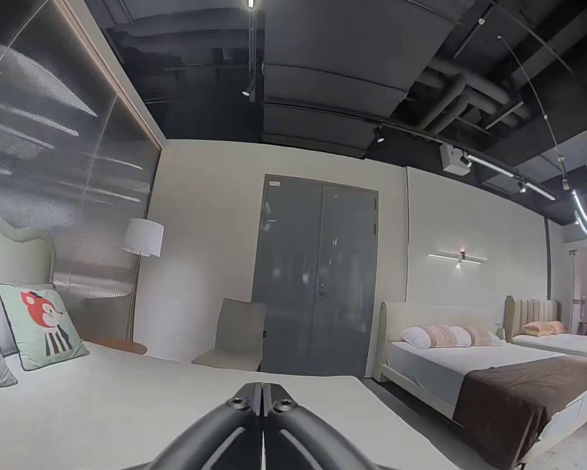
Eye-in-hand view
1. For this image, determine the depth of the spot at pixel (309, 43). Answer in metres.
1.75
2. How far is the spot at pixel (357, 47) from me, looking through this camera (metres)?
1.72
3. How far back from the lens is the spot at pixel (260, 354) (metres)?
1.84
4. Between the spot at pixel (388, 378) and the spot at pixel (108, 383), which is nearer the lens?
spot at pixel (108, 383)
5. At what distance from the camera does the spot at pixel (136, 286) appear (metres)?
2.62
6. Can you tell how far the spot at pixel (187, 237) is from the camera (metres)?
2.84
